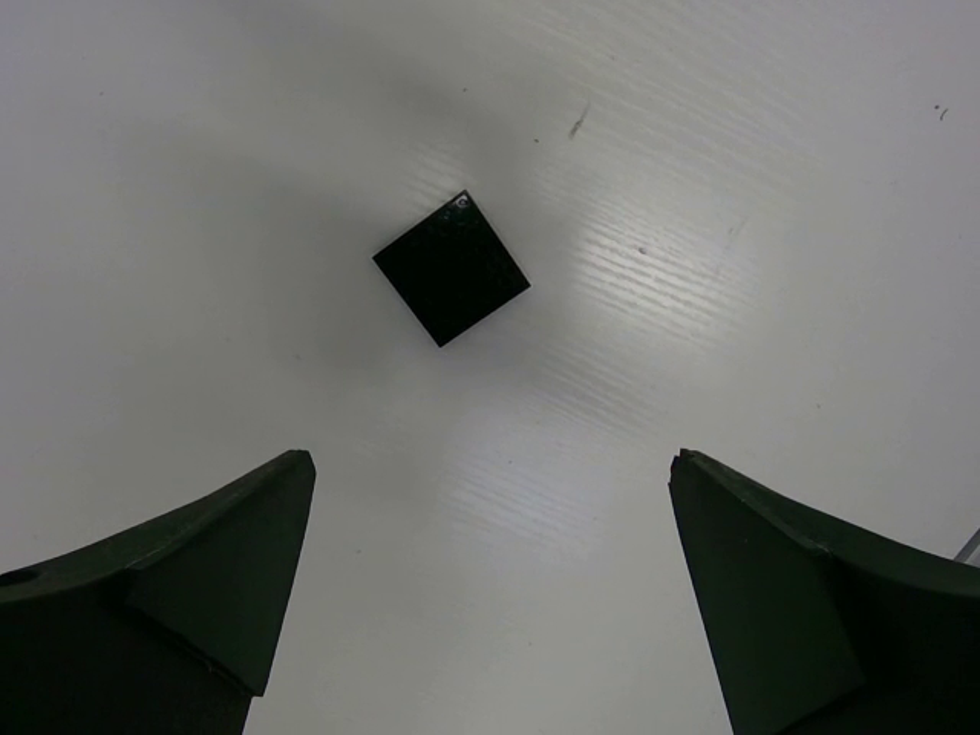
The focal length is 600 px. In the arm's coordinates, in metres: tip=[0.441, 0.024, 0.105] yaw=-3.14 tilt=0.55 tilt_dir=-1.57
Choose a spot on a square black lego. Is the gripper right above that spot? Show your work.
Square black lego: pixel (450, 267)
Going straight down, the gripper lands at: (491, 340)
Gap right in the picture ≈ -0.017 m
Gap up in the picture ≈ 0.032 m
Picture right, in the arm's axes = (cos(yaw), sin(yaw)) = (cos(-3.14), sin(-3.14)) = (-1.000, -0.002)
Picture up, in the arm's axes = (-sin(yaw), cos(yaw)) = (0.002, -1.000)
Move = gap right · picture right + gap up · picture up = -0.017 · (-1.000, -0.002) + 0.032 · (0.002, -1.000) = (0.017, -0.032) m
Goal = tip + move = (0.441, 0.024) + (0.017, -0.032) = (0.458, -0.008) m
Length of the move = √(0.017² + (-0.032)²) = 0.036 m
Lined up (within 0.02 m)? 0.036 ≥ 0.02, so no
